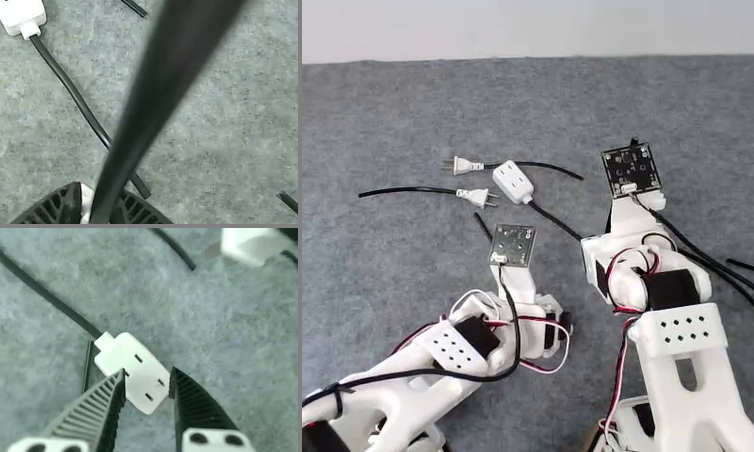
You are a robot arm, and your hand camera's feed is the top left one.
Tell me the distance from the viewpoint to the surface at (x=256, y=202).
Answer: Roughly 22.3 centimetres
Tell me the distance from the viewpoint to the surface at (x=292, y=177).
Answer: Roughly 23.0 centimetres
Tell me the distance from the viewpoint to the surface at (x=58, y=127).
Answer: Roughly 22.1 centimetres
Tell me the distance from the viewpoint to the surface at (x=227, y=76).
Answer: Roughly 24.4 centimetres
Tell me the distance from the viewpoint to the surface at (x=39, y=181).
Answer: Roughly 21.0 centimetres
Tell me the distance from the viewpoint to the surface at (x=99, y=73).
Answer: Roughly 23.4 centimetres
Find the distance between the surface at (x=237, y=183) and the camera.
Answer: Roughly 22.5 centimetres
